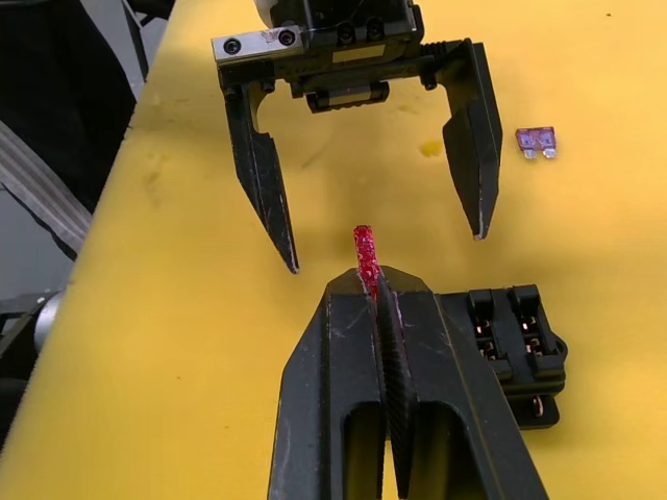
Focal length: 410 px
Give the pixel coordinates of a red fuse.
(364, 253)
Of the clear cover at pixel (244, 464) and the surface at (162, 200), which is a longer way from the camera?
This photo doesn't show any clear cover.
